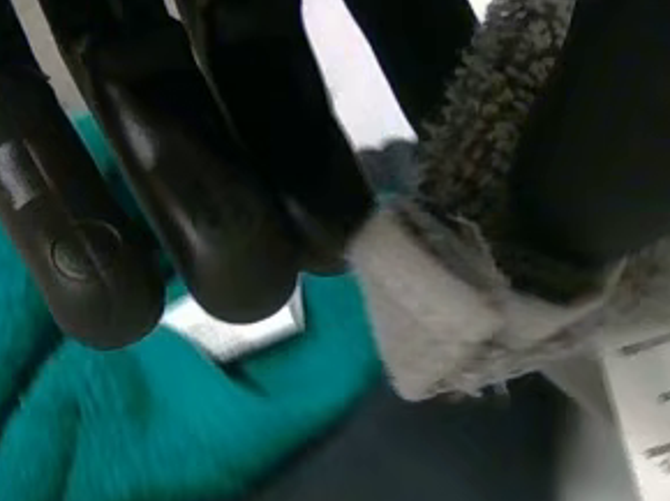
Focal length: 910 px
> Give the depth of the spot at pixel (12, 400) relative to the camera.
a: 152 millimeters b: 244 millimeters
b
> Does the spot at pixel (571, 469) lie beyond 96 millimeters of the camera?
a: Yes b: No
a
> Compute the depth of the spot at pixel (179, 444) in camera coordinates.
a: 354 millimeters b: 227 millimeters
b
